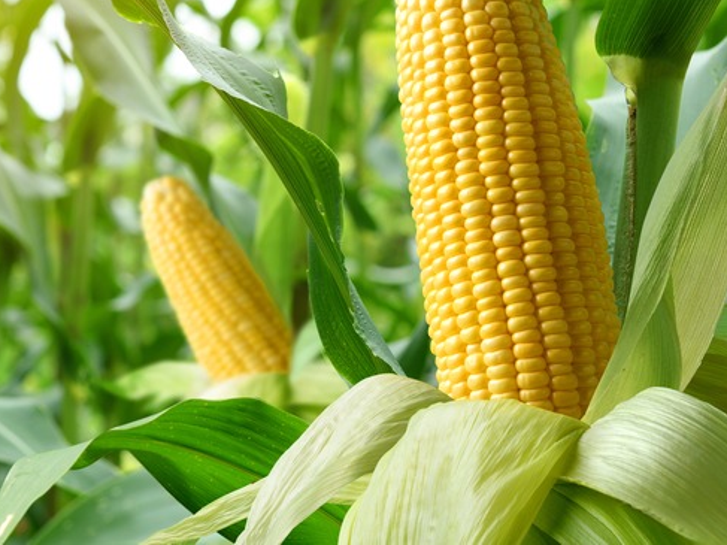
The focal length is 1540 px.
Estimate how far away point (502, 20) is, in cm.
58.1
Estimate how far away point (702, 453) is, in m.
0.497
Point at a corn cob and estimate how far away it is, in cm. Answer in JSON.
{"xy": [212, 285], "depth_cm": 78.8}
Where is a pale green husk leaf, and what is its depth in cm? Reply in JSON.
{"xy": [672, 465], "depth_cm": 49.6}
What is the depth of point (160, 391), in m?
0.888
